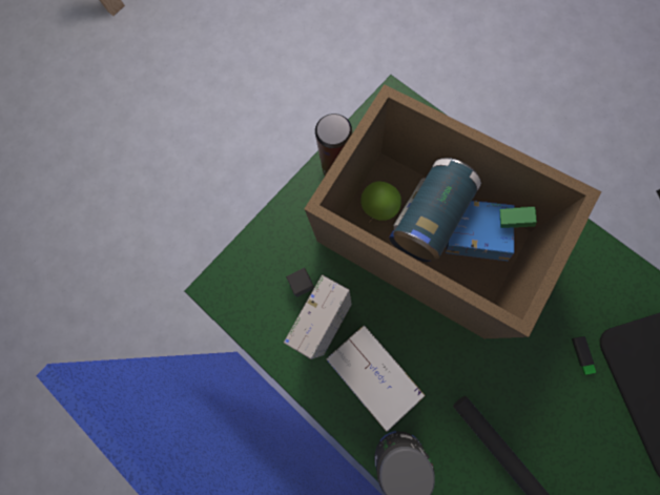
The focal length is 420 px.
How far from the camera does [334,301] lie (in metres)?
0.486

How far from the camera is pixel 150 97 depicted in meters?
1.605

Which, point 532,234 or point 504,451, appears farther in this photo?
point 532,234

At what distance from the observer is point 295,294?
0.642 metres

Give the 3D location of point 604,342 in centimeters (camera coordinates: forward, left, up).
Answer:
(61.5, -40.4, -13.9)

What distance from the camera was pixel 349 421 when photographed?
623 mm

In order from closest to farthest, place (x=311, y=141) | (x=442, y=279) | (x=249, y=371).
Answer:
(x=442, y=279), (x=249, y=371), (x=311, y=141)

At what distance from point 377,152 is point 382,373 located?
0.346 meters

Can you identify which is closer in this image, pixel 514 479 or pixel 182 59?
pixel 514 479

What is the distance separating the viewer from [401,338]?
64.5 cm

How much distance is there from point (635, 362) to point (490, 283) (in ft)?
0.745

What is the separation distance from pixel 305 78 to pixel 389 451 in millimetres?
1389

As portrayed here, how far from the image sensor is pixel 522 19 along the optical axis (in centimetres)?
157.7

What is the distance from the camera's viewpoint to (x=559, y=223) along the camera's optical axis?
544 mm

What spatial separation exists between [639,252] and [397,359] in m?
1.164

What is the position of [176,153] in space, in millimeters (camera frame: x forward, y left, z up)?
(1544, 566, 344)

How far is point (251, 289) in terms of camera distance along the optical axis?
2.221 ft
